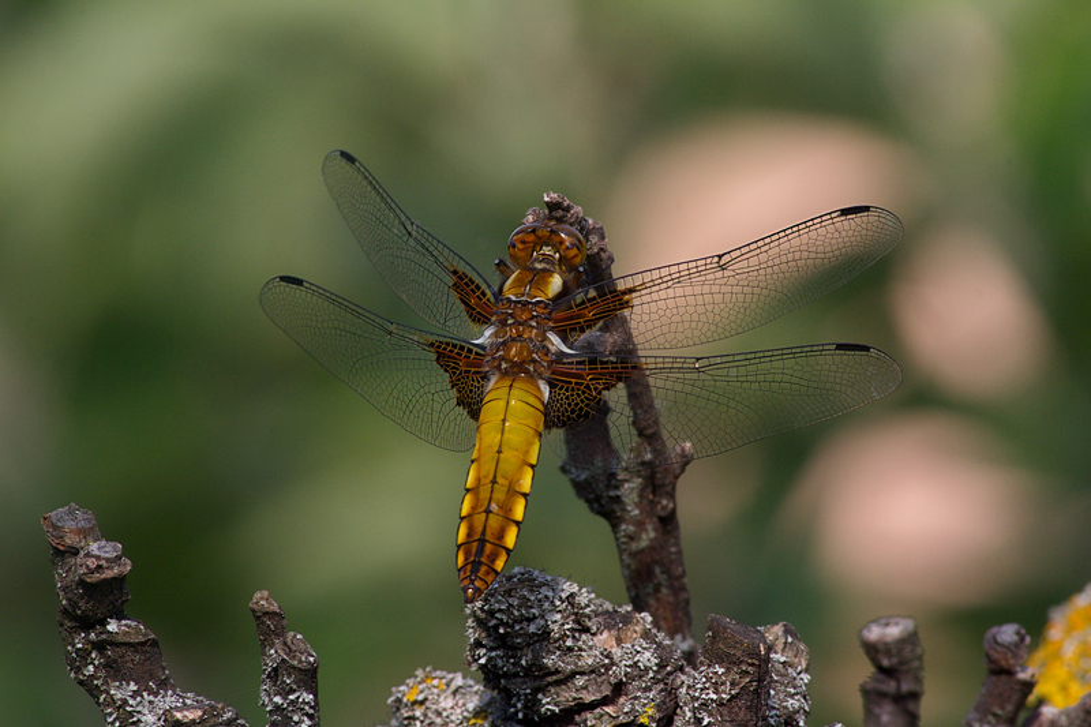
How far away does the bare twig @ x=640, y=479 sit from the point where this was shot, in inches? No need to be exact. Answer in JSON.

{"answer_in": 4}

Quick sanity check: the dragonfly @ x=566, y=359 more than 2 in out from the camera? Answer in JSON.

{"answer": true}

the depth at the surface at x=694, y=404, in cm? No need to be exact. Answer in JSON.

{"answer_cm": 11}

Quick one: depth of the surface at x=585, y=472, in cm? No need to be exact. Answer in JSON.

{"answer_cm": 9}

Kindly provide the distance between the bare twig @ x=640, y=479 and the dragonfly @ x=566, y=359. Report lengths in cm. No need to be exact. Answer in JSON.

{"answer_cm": 2}

